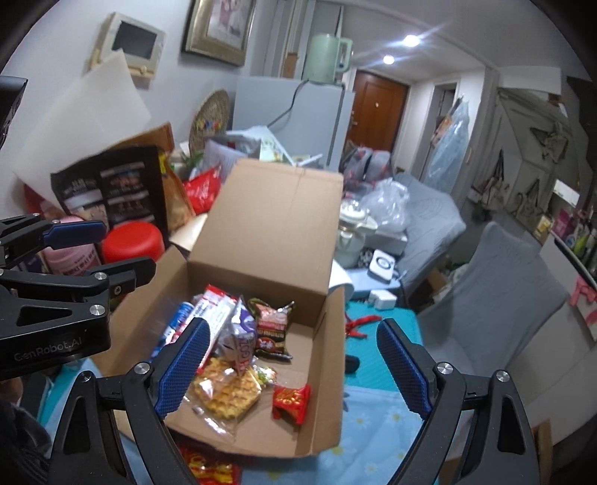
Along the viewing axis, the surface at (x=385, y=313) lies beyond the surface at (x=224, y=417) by 20 cm.
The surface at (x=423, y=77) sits 208 cm from the camera.
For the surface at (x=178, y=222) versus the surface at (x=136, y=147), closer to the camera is the surface at (x=136, y=147).
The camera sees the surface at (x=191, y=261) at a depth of 35 cm.
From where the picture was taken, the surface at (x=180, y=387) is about 7 cm away.
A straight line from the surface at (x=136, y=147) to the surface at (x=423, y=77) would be 356 cm long.
